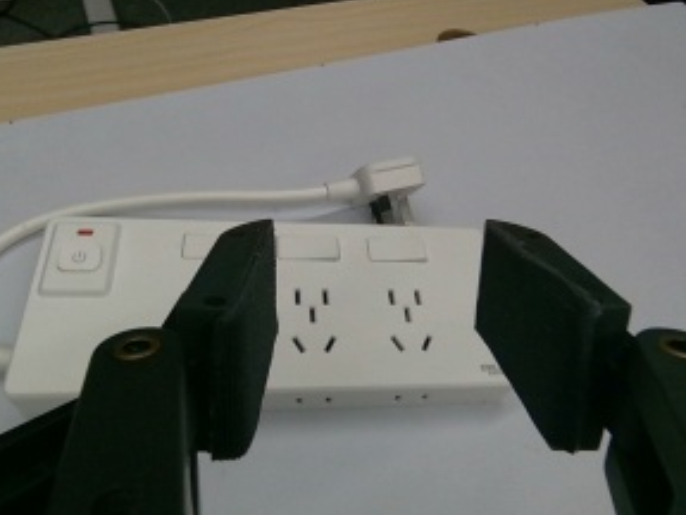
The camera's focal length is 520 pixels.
camera depth of the point at (308, 387) ... 214 mm
nearest to cam (the point at (634, 325)|the power strip at pixel (363, 330)) ... The power strip at pixel (363, 330)
the plug at pixel (387, 187) camera distance ... 271 mm
the point at (348, 451) distance from lens ... 226 mm
camera range to the point at (396, 87) ... 365 mm
nearer the camera, the point at (625, 261) or the point at (296, 408) ... The point at (296, 408)
the point at (413, 91) ↔ the power strip at pixel (363, 330) distance ... 204 mm
the point at (413, 91) depth value ... 365 mm
